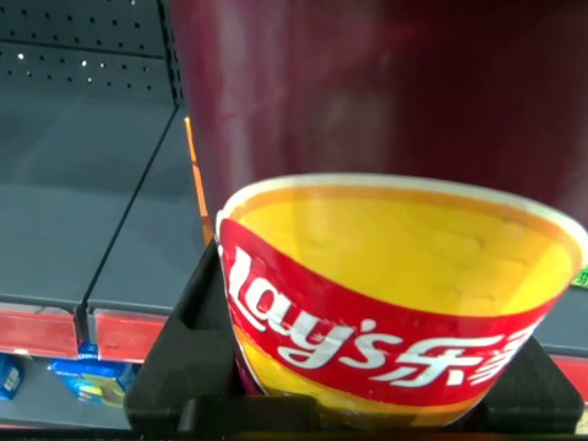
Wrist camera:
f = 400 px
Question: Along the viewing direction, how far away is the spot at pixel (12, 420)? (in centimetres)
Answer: ~63.5cm

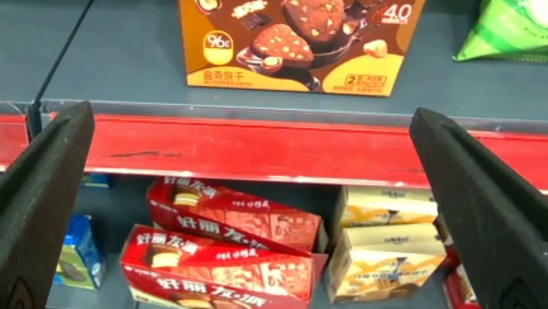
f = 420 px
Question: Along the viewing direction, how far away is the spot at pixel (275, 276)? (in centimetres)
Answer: ~54.1cm

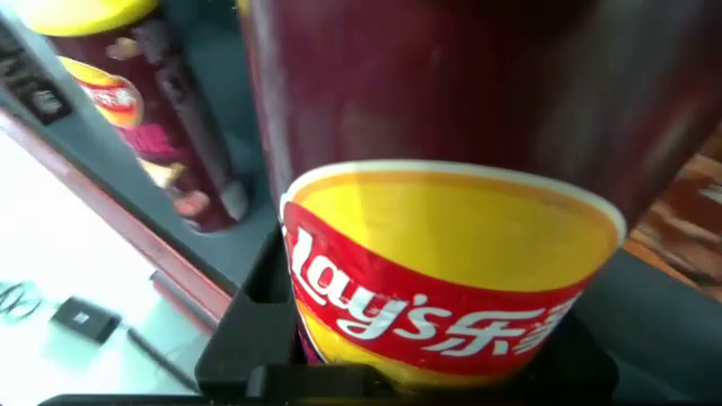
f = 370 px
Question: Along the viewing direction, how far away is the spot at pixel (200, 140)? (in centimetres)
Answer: ~28.3cm

